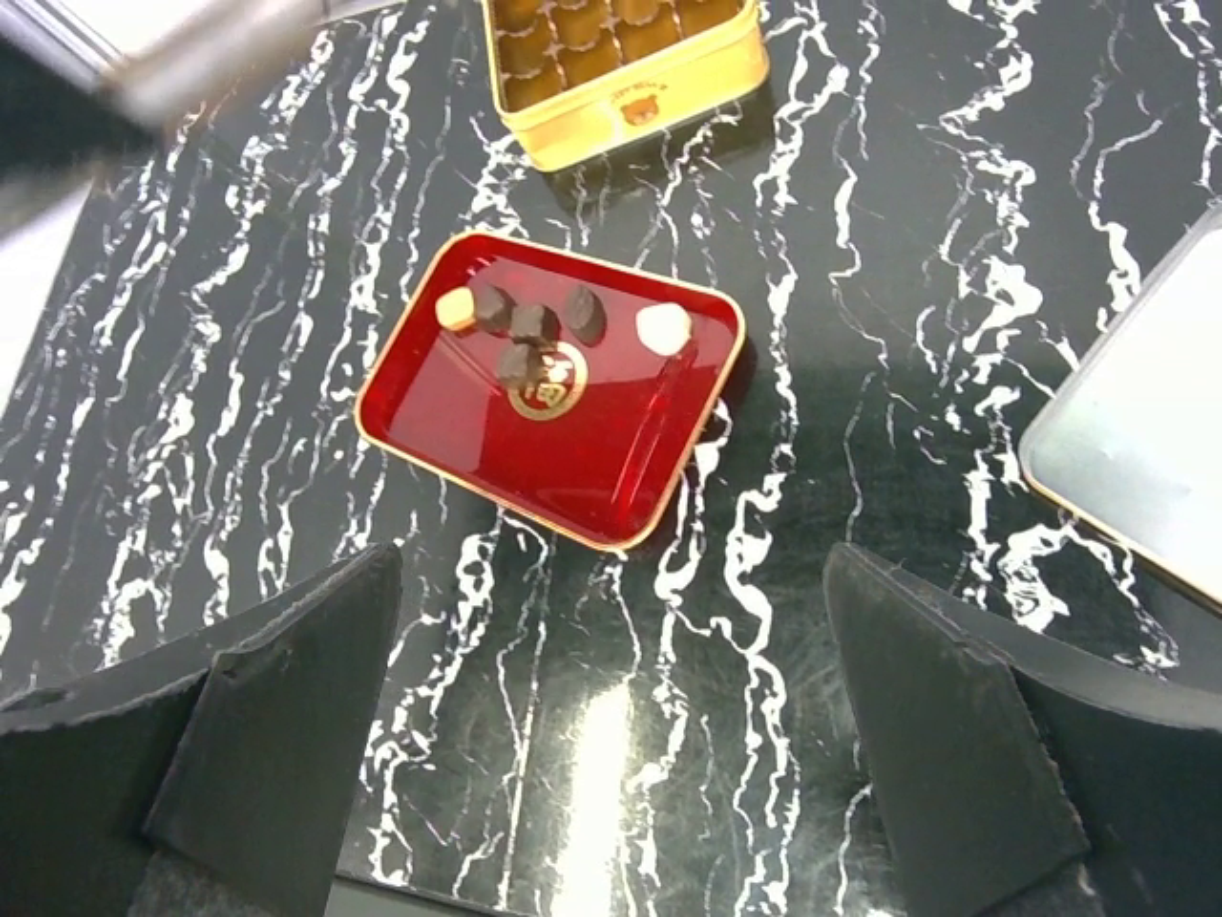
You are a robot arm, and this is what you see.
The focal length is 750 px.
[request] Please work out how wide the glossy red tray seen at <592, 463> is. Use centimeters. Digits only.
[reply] 16.6
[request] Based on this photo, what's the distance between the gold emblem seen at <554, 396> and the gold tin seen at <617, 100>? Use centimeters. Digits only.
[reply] 20.5
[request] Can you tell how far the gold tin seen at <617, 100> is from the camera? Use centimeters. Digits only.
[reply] 49.8
